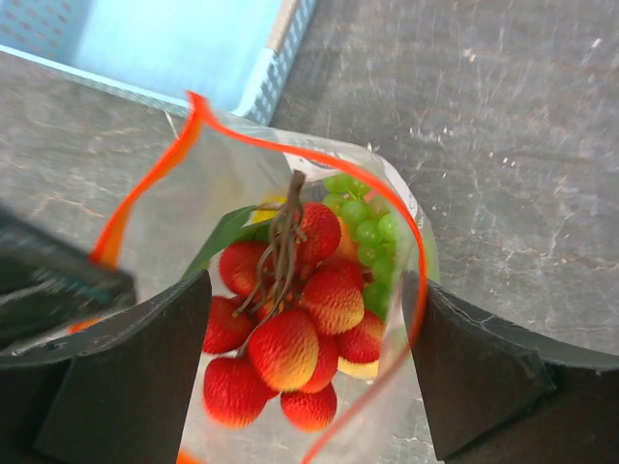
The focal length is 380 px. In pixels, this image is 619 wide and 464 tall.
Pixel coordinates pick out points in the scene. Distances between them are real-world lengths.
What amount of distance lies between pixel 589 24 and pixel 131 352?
0.447 m

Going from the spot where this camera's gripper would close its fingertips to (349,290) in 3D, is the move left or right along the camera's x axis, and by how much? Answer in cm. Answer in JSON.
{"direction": "right", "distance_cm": 2.5}

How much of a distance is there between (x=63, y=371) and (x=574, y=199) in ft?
1.278

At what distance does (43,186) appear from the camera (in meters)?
0.431

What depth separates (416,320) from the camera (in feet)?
0.425

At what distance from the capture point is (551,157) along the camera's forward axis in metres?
0.338

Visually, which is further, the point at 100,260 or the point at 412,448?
the point at 412,448

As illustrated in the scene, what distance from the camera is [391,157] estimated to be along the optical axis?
36.3 cm

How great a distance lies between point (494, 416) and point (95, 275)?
0.487 feet

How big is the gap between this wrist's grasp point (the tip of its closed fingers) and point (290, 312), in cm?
6.0

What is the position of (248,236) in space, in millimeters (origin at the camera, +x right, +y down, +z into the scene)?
(-38, 2, 236)

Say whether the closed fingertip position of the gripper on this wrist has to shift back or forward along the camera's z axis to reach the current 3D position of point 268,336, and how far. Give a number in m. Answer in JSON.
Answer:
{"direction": "forward", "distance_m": 0.043}

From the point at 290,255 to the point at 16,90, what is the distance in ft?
1.502

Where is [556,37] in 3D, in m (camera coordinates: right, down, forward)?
(0.228, -0.181, 0.345)

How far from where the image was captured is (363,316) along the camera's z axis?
22.4 centimetres

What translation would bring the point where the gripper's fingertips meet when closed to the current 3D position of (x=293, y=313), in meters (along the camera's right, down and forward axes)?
(-0.007, 0.026, 0.053)

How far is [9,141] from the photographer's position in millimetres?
445

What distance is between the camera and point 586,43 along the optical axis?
34.0 cm

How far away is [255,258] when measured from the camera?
231mm

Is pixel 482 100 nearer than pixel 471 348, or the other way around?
pixel 471 348

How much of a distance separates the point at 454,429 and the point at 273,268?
0.138 m

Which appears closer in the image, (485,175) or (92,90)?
(485,175)

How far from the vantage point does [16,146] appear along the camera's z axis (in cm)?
44.2

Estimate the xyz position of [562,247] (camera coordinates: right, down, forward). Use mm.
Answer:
(223, 13, 330)

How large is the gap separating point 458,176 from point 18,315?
13.23 inches

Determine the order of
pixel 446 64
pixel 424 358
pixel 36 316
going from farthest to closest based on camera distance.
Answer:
pixel 446 64
pixel 36 316
pixel 424 358

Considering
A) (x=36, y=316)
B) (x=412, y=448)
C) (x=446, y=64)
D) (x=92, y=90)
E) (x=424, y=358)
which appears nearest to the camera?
(x=424, y=358)
